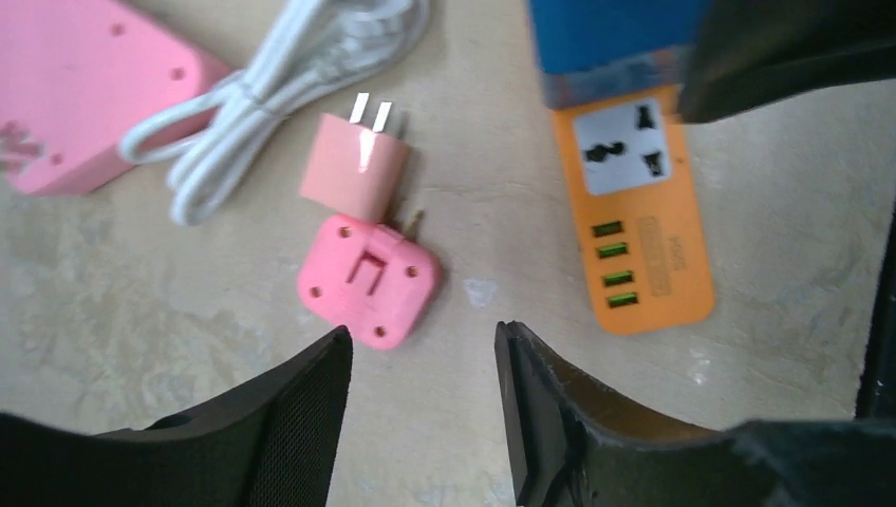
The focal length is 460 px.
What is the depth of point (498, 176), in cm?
22.8
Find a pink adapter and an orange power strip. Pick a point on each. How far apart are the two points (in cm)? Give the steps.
Pink adapter: pixel (97, 68), depth ≈ 22.7 cm
Orange power strip: pixel (620, 134), depth ≈ 18.4 cm
Gap in the image plane ≈ 25.3 cm
Depth gap = 22.7 - 18.4 = 4.3 cm
Distance = sqrt(gap in the image plane^2 + depth gap^2) = sqrt(25.3^2 + 4.3^2) = 25.7 cm
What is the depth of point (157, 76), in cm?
22.1
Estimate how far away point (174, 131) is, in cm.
23.0
